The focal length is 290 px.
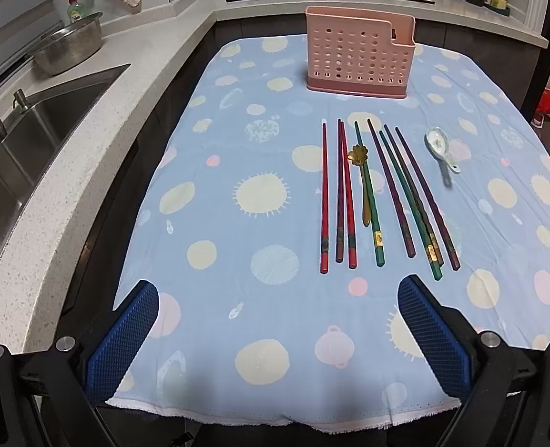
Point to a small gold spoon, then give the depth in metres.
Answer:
[363, 179], 0.356 metres

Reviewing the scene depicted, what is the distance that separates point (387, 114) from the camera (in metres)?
0.430

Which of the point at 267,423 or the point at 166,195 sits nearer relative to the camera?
the point at 267,423

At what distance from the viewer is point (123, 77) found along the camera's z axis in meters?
0.487

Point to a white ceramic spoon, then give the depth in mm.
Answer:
(442, 149), 373 mm

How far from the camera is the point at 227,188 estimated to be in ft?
1.188

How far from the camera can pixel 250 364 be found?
9.59 inches

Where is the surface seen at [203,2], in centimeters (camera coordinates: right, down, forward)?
(-26.8, -80.5, 83.2)

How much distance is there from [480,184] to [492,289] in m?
0.160

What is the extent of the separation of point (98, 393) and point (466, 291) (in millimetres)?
318

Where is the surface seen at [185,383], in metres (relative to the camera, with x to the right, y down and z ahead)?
(-0.082, 0.151, 0.235)

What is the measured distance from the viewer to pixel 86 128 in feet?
1.266

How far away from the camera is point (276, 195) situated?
1.158 ft

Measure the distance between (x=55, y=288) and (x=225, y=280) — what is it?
0.194 meters

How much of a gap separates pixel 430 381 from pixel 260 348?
0.162 m

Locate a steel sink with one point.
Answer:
(3, 179)

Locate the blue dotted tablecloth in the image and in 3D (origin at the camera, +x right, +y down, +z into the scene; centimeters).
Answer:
(227, 289), at (-4.8, 6.7, 28.8)

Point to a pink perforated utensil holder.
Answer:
[359,54]

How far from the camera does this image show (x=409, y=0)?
72.5 centimetres

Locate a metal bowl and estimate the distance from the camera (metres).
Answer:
[69,43], 0.562 metres

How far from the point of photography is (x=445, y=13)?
658 millimetres

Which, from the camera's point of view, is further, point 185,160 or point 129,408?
point 185,160

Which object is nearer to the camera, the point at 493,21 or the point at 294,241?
the point at 294,241
